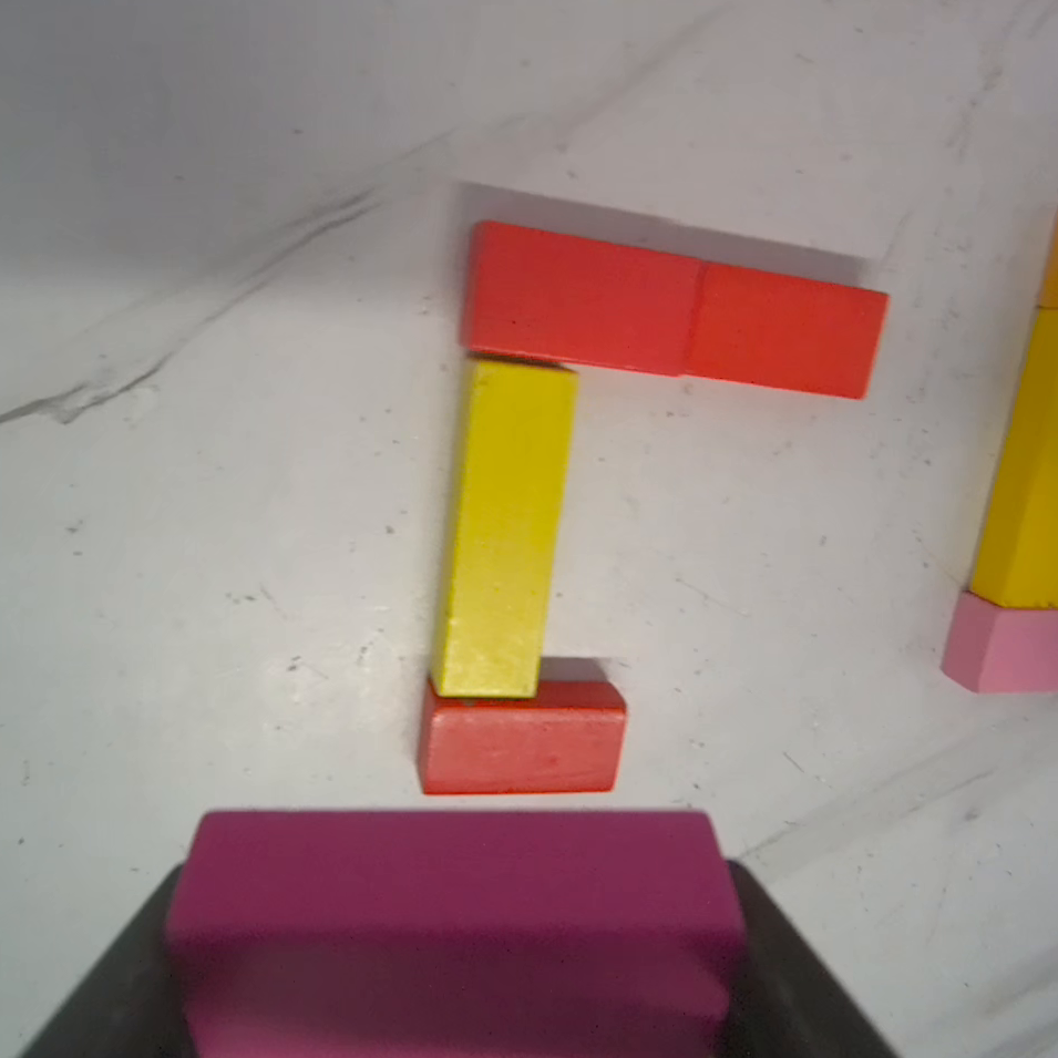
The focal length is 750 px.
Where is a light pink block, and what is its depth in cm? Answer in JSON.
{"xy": [1008, 647], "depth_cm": 25.0}
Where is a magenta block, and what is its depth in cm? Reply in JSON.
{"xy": [381, 943], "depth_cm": 7.9}
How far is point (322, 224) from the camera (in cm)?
19.0
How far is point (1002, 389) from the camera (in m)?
0.243
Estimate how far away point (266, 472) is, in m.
0.201
